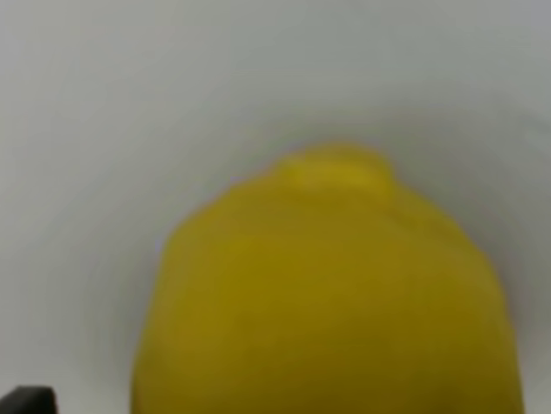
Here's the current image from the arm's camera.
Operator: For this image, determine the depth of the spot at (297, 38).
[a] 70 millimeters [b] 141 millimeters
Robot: b
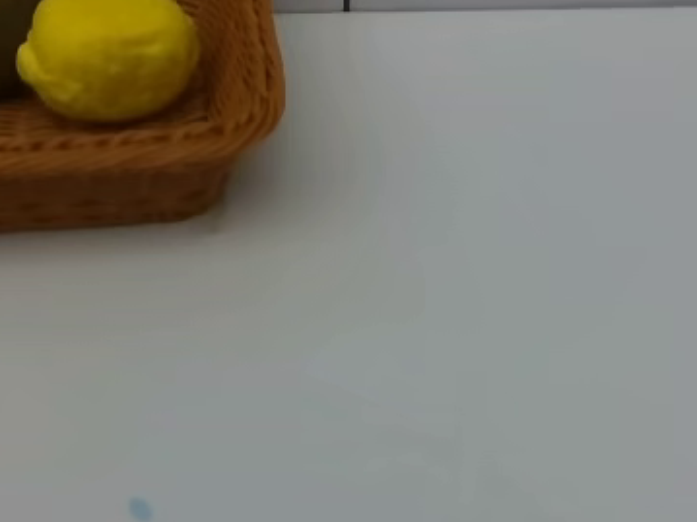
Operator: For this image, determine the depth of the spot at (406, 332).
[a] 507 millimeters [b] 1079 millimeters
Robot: a
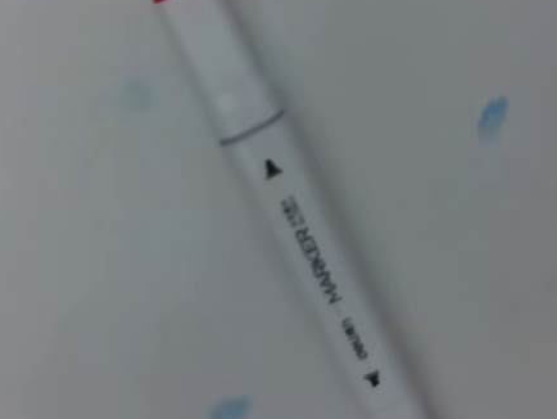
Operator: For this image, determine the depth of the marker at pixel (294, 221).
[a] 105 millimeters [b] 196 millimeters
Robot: b
